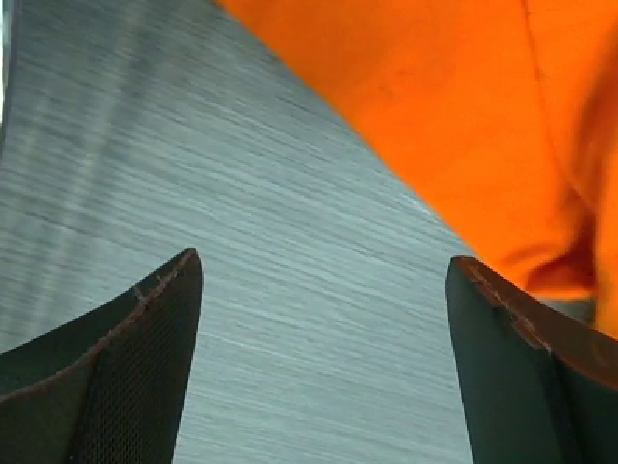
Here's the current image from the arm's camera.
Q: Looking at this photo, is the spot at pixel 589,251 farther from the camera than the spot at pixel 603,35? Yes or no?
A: Yes
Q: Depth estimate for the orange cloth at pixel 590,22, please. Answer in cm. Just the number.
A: 18.5
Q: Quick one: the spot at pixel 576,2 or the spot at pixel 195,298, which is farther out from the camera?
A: spot at pixel 576,2
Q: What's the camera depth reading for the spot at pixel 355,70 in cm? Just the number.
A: 18.7
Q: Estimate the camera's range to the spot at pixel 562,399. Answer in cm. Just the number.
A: 7.9
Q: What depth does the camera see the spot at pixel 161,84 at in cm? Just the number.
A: 18.7
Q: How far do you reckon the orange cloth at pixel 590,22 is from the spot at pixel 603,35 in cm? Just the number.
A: 0.6
